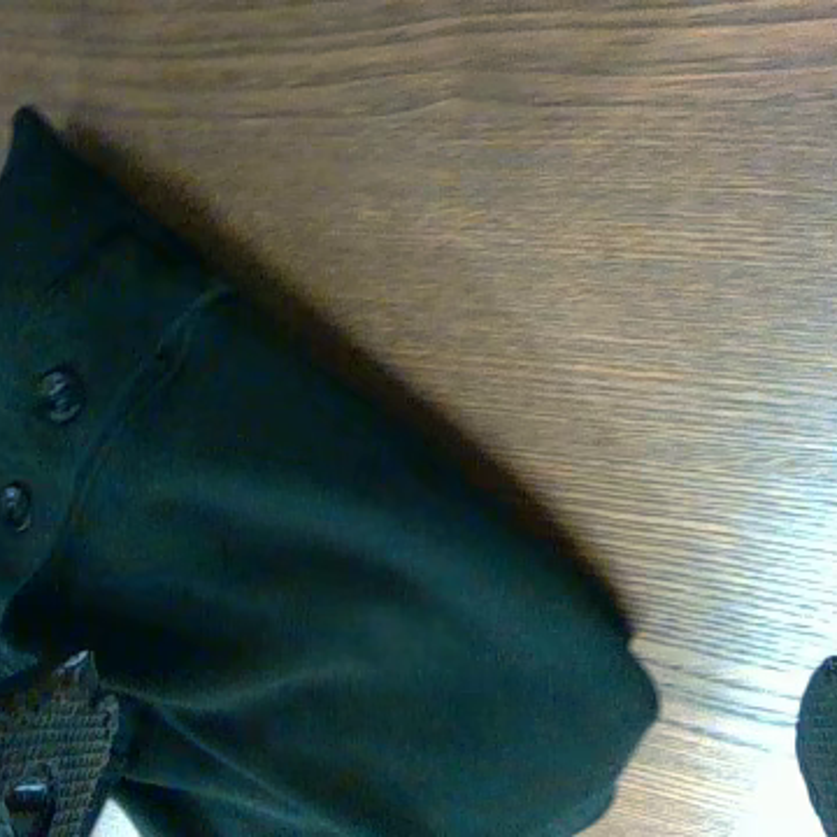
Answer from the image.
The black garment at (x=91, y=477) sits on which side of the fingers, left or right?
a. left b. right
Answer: a
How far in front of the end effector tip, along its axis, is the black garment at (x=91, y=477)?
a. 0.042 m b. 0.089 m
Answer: b
